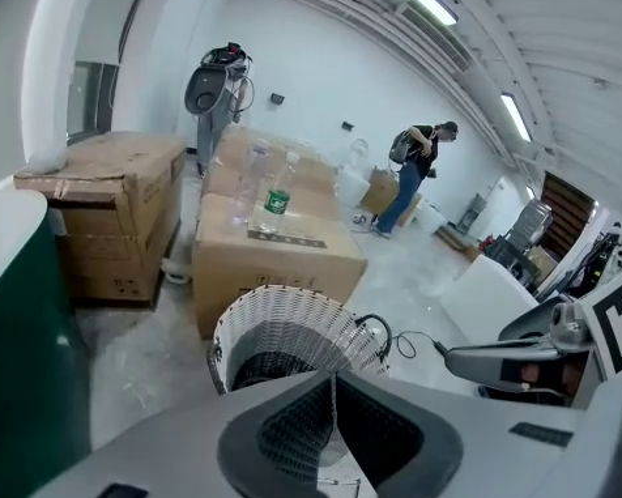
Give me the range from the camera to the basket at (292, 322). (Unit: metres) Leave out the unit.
0.549

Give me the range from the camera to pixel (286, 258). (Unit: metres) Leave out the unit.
0.537

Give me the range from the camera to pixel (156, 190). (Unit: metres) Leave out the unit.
0.561

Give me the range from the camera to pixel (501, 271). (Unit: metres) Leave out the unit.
1.189

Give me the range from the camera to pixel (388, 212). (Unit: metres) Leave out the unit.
2.245

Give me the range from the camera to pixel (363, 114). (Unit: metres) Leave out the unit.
2.697

